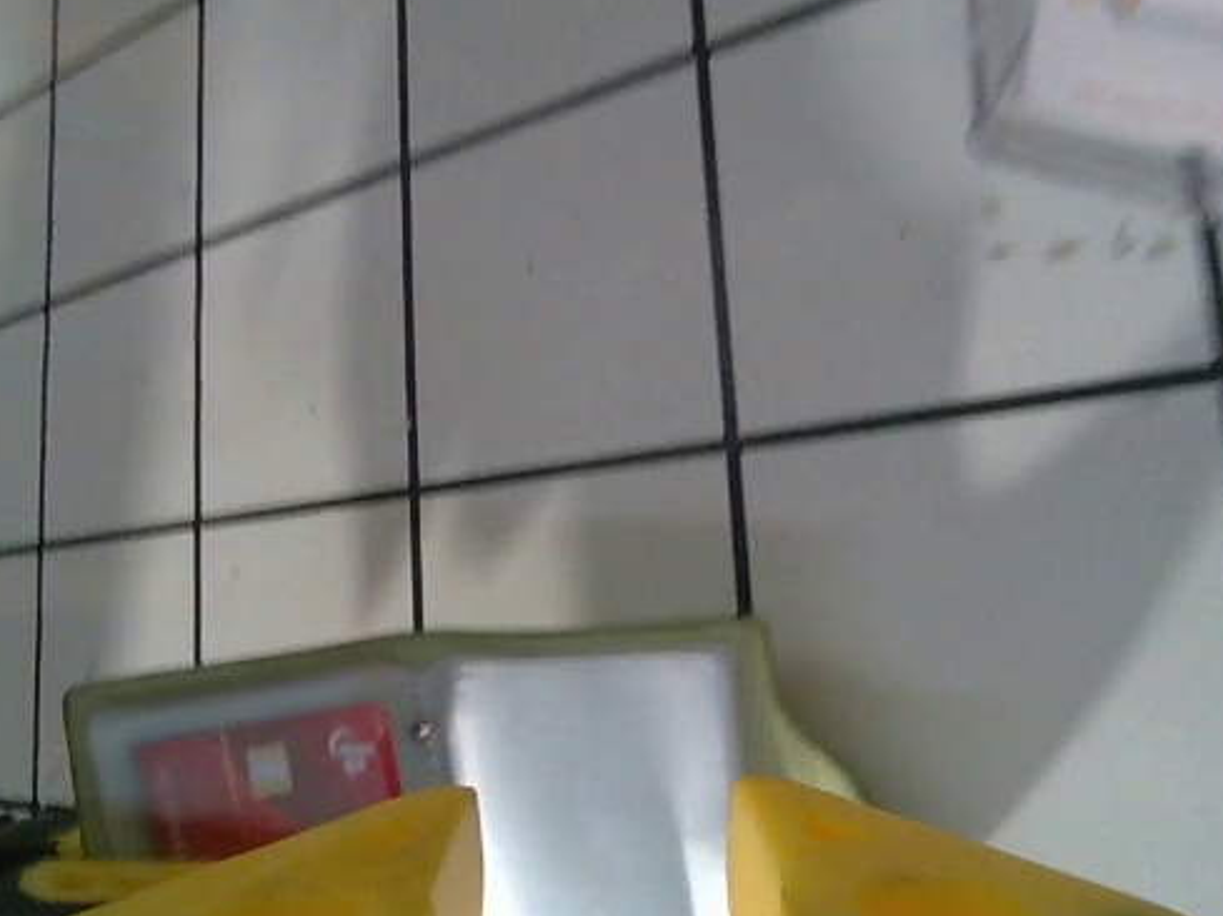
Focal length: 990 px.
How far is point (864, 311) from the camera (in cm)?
21.8
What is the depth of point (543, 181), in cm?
27.1
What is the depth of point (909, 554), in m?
0.208
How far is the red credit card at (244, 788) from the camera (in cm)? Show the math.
Real size ≈ 5.5 cm
Edge pixels: (148, 806), (396, 761)
Size in pixels = √((396 − 148)² + (806 − 761)²) = 252 px
Distance = focal length × real size / size in pixels = 990 × 5.5 / 252 = 21.6 cm
